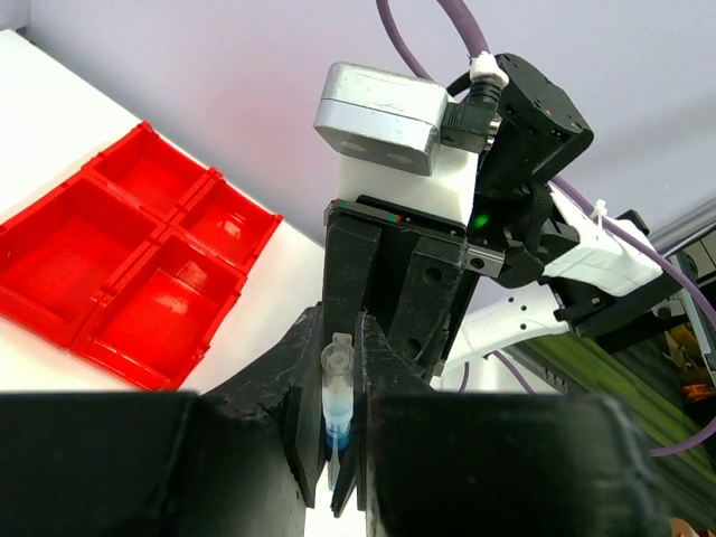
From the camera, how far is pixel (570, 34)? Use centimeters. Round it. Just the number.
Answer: 56
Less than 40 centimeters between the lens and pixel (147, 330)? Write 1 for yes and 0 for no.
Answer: 0
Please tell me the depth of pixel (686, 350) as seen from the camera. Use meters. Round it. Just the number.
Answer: 4.03
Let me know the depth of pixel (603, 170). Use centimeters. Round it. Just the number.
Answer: 65
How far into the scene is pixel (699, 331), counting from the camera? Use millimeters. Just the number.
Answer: 659
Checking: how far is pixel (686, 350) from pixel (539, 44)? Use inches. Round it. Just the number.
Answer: 180
